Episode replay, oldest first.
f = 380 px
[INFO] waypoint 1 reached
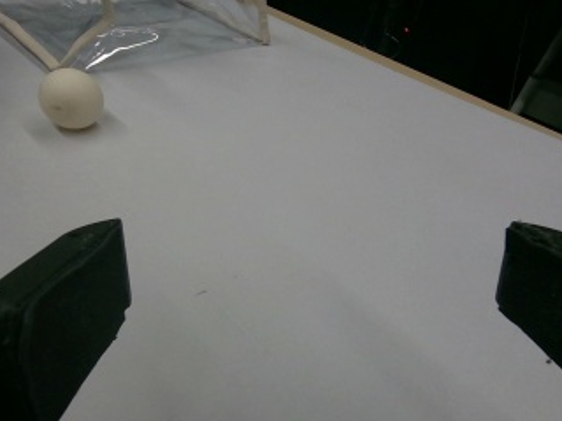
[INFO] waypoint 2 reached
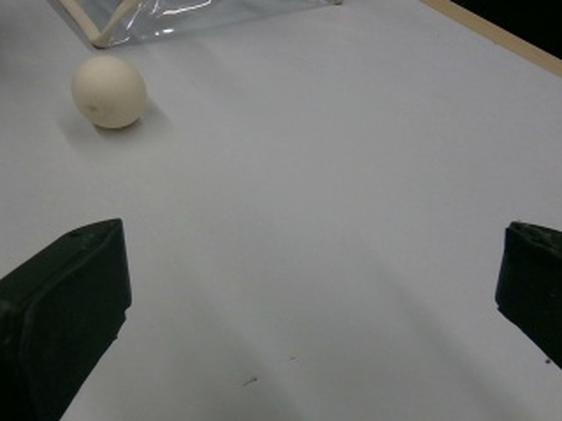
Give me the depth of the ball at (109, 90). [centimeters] 20.2 cm
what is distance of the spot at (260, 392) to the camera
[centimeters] 14.6 cm
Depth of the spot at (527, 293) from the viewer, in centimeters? 8.1 cm
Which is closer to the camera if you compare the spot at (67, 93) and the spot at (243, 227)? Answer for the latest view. The spot at (243, 227)
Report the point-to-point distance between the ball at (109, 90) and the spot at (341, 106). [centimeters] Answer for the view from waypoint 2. 15.1 cm
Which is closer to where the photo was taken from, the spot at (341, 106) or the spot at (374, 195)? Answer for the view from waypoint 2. The spot at (374, 195)
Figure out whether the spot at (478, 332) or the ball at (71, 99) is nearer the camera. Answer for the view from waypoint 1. The spot at (478, 332)
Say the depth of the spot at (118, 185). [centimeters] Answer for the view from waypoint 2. 20.1 cm
